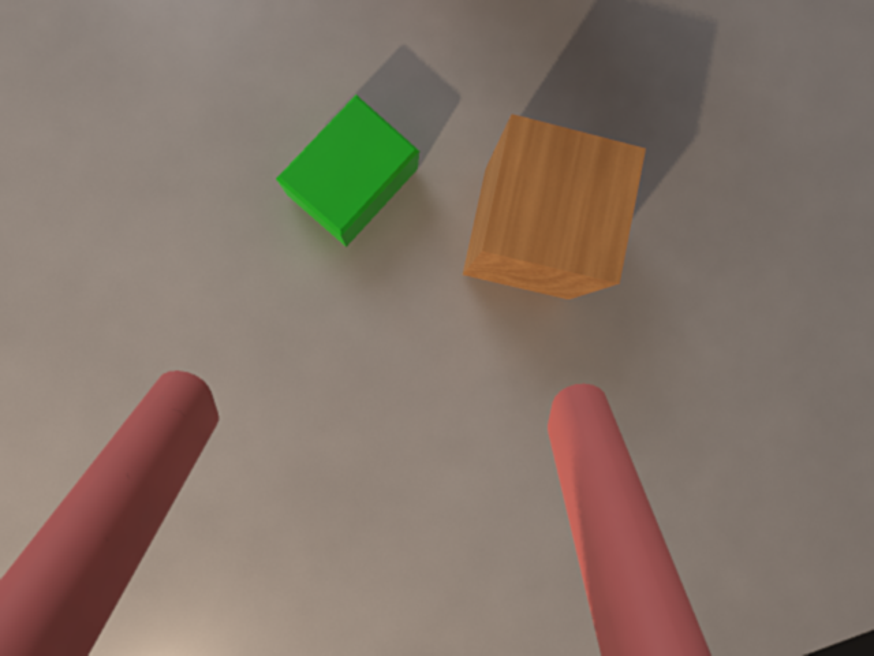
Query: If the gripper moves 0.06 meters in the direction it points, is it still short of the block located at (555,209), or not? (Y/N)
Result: Y
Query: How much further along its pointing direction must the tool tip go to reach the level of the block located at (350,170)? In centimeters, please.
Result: 11.7 centimeters
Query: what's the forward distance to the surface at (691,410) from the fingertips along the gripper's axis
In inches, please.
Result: 3.5 inches
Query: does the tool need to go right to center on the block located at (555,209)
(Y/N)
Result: Y
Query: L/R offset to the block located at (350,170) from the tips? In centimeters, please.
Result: Left: 2.5 centimeters
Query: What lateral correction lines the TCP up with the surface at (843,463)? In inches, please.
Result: Right: 7.5 inches
